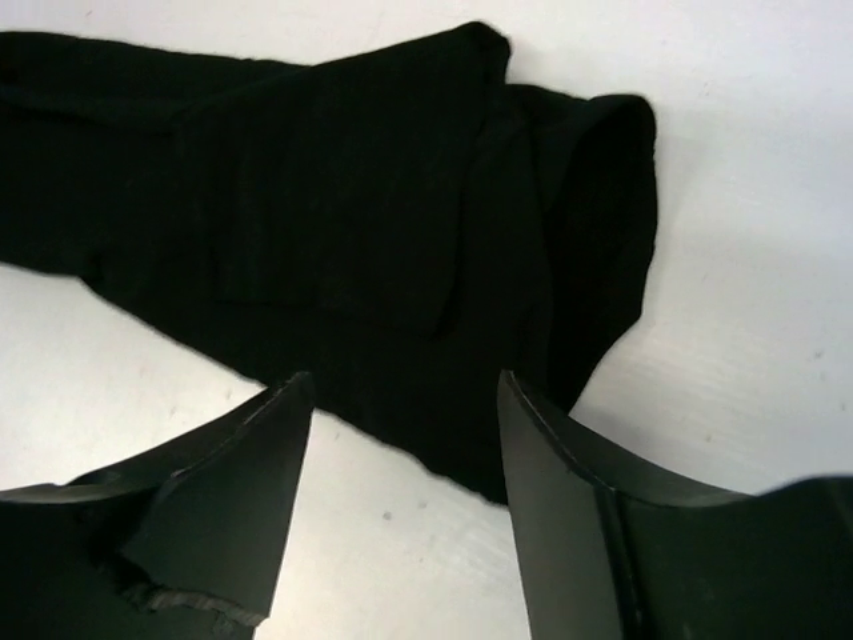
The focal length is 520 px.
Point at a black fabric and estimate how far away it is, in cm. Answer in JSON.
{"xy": [395, 223], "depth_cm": 25.8}
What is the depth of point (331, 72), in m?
0.277
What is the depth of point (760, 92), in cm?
23.6
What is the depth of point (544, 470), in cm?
9.4
